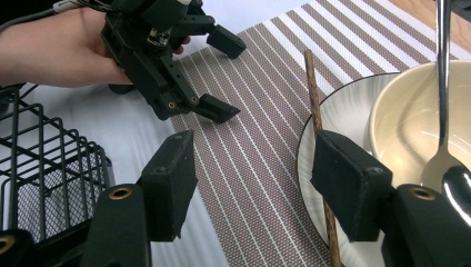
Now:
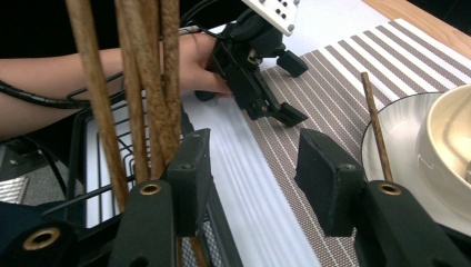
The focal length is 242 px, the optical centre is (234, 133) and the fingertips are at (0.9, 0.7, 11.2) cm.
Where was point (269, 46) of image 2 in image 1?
[168, 20]
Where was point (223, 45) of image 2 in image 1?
[109, 20]
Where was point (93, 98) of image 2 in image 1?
out of view
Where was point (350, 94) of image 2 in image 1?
[296, 77]
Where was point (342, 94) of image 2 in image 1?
[287, 77]
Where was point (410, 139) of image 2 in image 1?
[359, 132]
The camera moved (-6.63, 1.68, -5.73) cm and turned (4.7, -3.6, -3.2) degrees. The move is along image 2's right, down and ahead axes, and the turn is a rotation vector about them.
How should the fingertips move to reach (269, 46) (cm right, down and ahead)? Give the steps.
In image 1: (168, 20)
Lens distortion: small
Corrected for the turn = (168, 20) rotated by (-4.7, 3.6, 3.2) degrees = (192, 42)
Parallax in x = 192 - 269 = -77 px
Pixels from centre = 192 - 234 = -42 px
Depth = (focal length × move right - pixels from centre × move ahead) / parallax = (242 × (-6.63) - (-42) × (-5.73)) / (-77) = (-1604.46 - 240.66) / (-77) = -1845.12 / (-77) = 24.0 cm
Right of the camera = (x - centre x) × depth / focal length = (269 - 234) × 24.0 / 242 = 3.5 cm
Down from the camera = (y - centre y) × depth / focal length = (46 - 133) × 24.0 / 242 = -8.6 cm
Offset = (right, down, depth) - fingertips = (3.5, -8.6, 24.0) - (0.9, 0.7, 11.2) = (2.6, -9.3, 12.8) cm
Between the fingers? no
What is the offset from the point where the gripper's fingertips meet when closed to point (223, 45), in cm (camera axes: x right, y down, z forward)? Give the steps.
In image 1: (109, 20)
Lens distortion: small
Corrected for the turn = (109, 20) rotated by (-4.7, 3.6, 3.2) degrees = (137, 40)
Parallax in x = 137 - 223 = -86 px
Pixels from centre = 137 - 234 = -97 px
Depth = (focal length × move right - pixels from centre × move ahead) / parallax = (242 × (-6.63) - (-97) × (-5.73)) / (-86) = (-1604.46 - 555.81) / (-86) = -2160.27 / (-86) = 25.1 cm
Right of the camera = (x - centre x) × depth / focal length = (223 - 234) × 25.1 / 242 = -1.1 cm
Down from the camera = (y - centre y) × depth / focal length = (45 - 133) × 25.1 / 242 = -9.1 cm
Offset = (right, down, depth) - fingertips = (-1.1, -9.1, 25.1) - (0.9, 0.7, 11.2) = (-2.0, -9.8, 13.9) cm
Between the fingers? no
